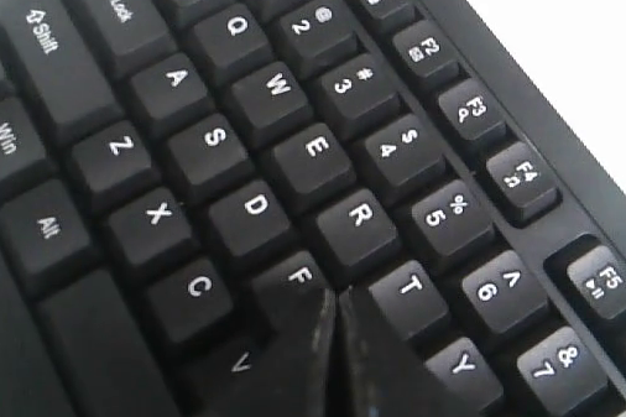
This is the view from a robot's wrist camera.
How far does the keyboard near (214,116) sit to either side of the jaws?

left by 2.7 cm

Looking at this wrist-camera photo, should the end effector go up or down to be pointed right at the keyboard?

up

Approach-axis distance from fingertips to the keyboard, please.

approximately 3.7 cm

